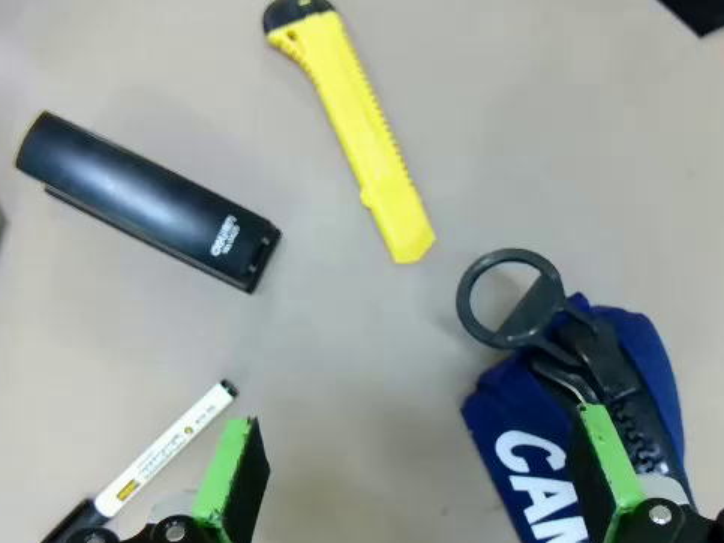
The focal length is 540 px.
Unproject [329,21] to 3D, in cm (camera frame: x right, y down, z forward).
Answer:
(-1.7, -12.2, 24.9)

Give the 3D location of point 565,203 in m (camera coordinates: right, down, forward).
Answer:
(0.103, -0.035, 0.263)

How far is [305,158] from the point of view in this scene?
0.255 m

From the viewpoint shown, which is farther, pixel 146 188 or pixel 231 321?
pixel 231 321

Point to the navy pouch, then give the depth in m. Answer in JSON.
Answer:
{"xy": [534, 479], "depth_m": 0.226}

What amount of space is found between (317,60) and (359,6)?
1.83 inches

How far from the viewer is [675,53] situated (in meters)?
0.282

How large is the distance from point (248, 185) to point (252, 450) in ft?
0.484

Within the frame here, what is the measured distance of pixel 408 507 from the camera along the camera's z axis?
0.238 m

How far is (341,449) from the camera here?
0.240 meters

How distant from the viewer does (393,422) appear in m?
0.243

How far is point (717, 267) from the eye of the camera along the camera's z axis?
26.6 cm

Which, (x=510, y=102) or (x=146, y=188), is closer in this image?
(x=146, y=188)

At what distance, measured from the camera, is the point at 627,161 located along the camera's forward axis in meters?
0.269

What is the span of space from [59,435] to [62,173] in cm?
12.5

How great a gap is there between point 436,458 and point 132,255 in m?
0.171

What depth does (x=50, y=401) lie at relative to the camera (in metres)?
0.231

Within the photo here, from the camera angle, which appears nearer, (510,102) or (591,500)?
(591,500)
